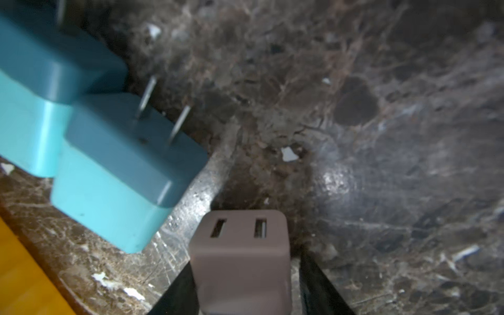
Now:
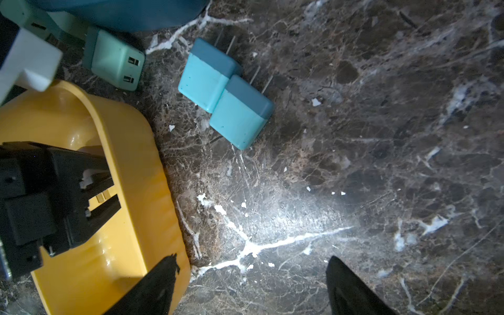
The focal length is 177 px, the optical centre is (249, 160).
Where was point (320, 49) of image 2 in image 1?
[306, 41]
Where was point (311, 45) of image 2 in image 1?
[288, 28]
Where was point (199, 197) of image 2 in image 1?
[96, 276]
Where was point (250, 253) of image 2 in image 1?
out of view
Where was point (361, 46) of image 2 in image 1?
[397, 48]
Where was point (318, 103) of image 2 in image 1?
[293, 157]
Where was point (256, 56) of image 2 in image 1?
[160, 37]
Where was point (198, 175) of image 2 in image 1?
[85, 247]
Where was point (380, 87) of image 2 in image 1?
[413, 140]
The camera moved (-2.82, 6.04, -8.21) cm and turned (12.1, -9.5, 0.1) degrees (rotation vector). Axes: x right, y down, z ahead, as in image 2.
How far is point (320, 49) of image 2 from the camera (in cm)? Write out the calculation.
In image 1: (306, 41)
Lens distortion: small, but non-square pixels can throw off triangulation
Estimated depth ≈ 14.7 cm
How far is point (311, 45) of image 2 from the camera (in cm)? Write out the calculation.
In image 1: (288, 28)
Lens distortion: small, but non-square pixels can throw off triangulation
Estimated depth ≈ 14.8 cm
